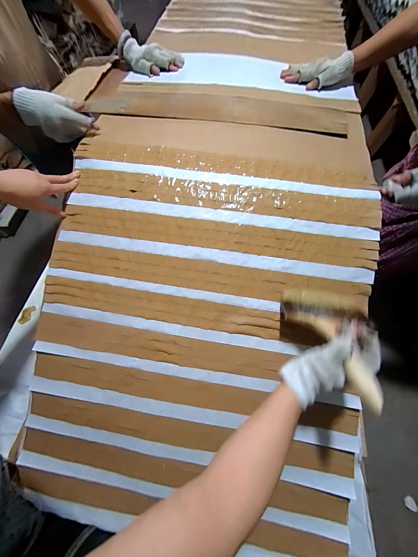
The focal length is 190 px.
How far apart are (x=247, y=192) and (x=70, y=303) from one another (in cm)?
46.6

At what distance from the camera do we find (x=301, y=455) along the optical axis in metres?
0.39

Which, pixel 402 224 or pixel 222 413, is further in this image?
pixel 402 224

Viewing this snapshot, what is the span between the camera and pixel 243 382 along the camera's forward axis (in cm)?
39.6

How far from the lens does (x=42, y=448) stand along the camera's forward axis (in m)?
0.42

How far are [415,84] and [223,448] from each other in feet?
6.75

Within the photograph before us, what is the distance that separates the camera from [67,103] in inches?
17.06

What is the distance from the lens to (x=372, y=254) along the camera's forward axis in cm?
39.0

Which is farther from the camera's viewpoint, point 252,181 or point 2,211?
point 2,211

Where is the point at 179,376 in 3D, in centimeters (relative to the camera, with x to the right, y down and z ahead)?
(-6.2, 20.6, 40.0)

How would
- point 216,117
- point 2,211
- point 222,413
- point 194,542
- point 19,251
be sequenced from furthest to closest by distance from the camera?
point 19,251 > point 2,211 > point 216,117 > point 222,413 > point 194,542

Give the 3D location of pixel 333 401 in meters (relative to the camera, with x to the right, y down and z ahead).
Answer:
(0.248, 0.245, 0.377)

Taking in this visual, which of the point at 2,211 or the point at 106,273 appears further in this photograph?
the point at 2,211

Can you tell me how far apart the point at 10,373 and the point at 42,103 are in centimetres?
67.9

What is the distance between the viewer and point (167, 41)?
0.66 m

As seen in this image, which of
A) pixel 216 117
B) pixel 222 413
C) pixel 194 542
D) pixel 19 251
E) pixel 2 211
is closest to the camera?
pixel 194 542

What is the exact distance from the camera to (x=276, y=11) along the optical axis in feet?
2.46

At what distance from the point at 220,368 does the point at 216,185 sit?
402mm

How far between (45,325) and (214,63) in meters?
0.89

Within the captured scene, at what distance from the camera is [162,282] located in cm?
41.5

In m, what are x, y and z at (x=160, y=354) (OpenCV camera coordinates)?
(-0.103, 0.163, 0.407)

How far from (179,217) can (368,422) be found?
65.95 inches

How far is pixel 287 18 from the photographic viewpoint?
2.427 ft
